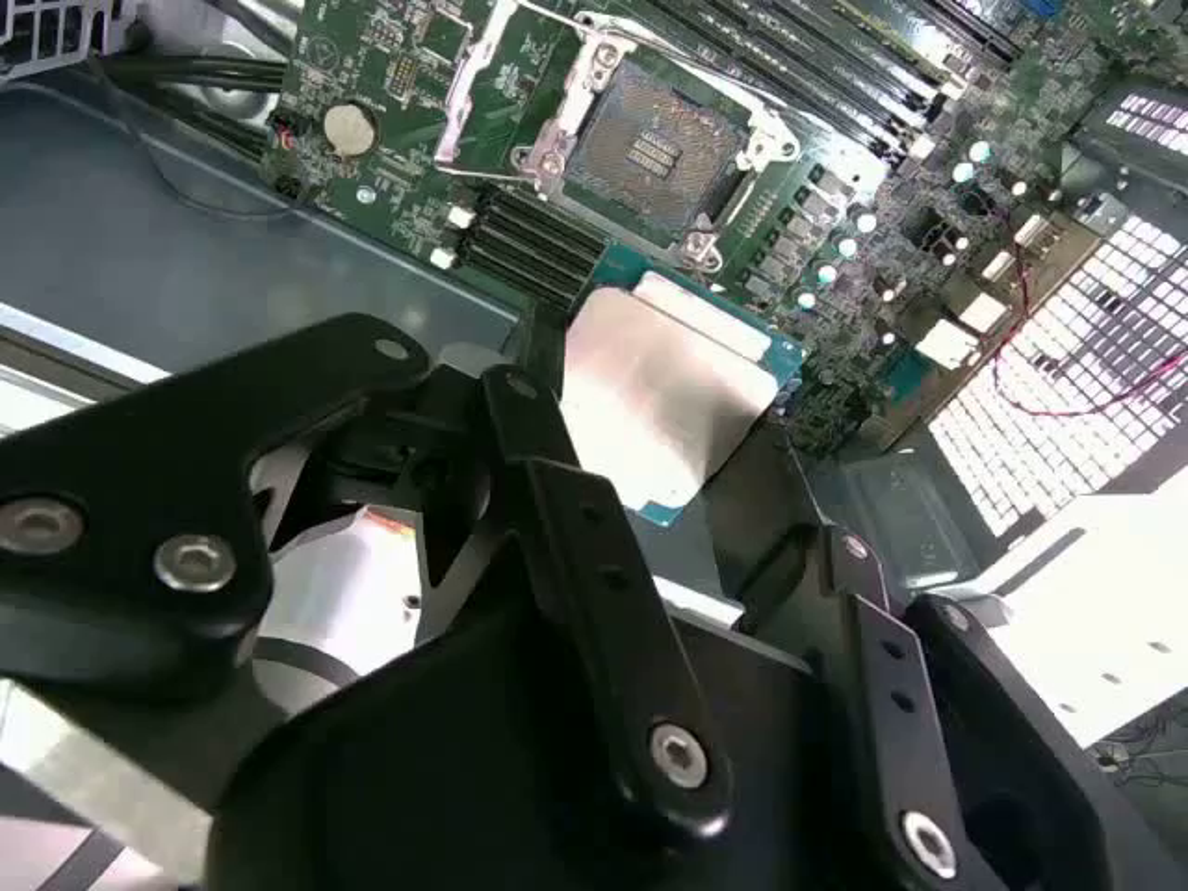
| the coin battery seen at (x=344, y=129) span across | 0.021 meters |
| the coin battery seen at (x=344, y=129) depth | 0.294 meters |
